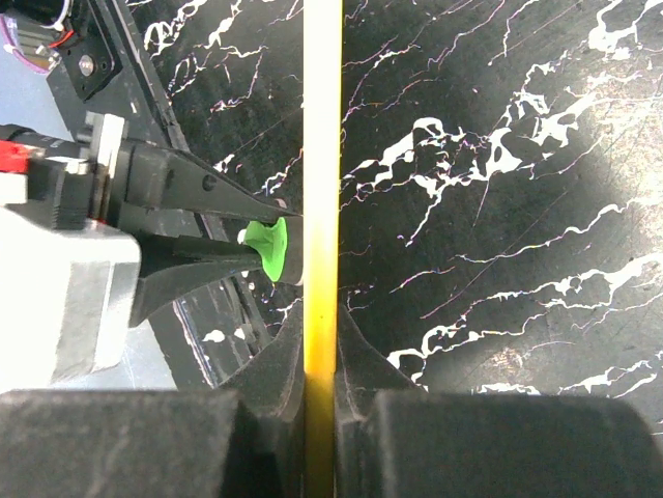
How far does the camera sit from pixel (126, 439)?
Options: 0.02 m | 0.09 m | 0.03 m | 0.05 m
=> 0.03 m
What depth does the camera see pixel (400, 331) at?
Options: 0.35 m | 0.61 m
=> 0.35 m
Which is the more distant of pixel (106, 33) and pixel (582, 363)?
Options: pixel (106, 33) | pixel (582, 363)
=> pixel (106, 33)
What's the range from the camera to pixel (283, 112)?
Options: 3.54 m | 0.77 m | 0.36 m | 1.65 m
=> 0.36 m
how far away is pixel (272, 191) from the camera in this shot
Options: 0.19 m | 0.38 m
=> 0.38 m
What's the range from the camera to pixel (116, 445)?
Options: 0.03 m | 0.06 m | 0.12 m
=> 0.03 m
Length of the straight line joining pixel (272, 191) and pixel (116, 445)?
Options: 0.05 m | 0.10 m | 0.35 m | 0.19 m
=> 0.35 m
